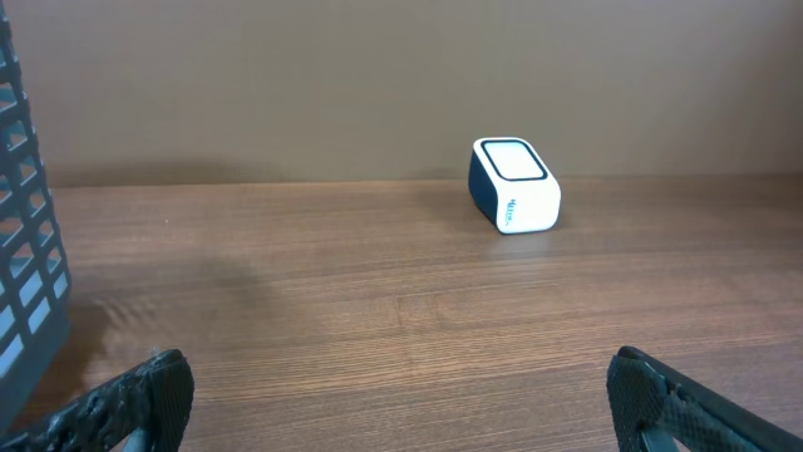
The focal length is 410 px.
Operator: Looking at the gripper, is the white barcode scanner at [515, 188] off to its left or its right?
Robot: It's right for the white barcode scanner at [515, 188].
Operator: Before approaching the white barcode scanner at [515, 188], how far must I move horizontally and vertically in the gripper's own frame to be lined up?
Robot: Move 133 mm right and 101 mm down.
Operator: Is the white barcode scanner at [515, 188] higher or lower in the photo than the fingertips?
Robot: The white barcode scanner at [515, 188] is higher in the photo.
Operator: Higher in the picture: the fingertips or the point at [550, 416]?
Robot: The fingertips are higher in the picture.
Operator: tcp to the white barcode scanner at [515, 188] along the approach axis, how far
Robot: About 388 mm along the axis.
